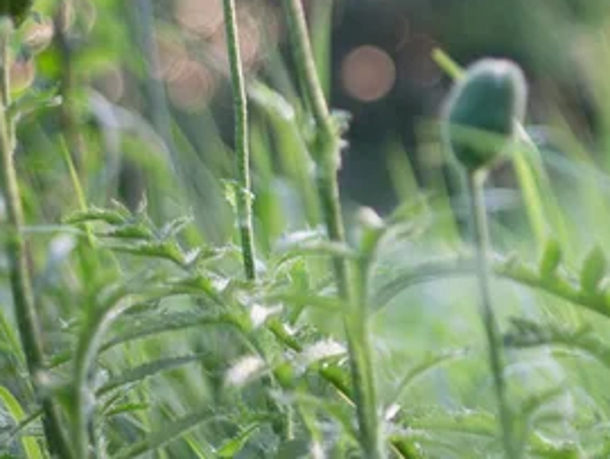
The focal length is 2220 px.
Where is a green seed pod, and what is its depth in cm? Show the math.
Pixel: (484, 111)
Endpoints: (464, 166), (504, 62)
Size in the image = √((504 − 464)² + (166 − 62)²) = 111 px
Real size ≈ 3.6 cm
Depth = focal length × real size ÷ size in the image = 2220 × 3.6 ÷ 111 = 72.0 cm
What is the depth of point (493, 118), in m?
0.71
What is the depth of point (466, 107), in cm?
70.6
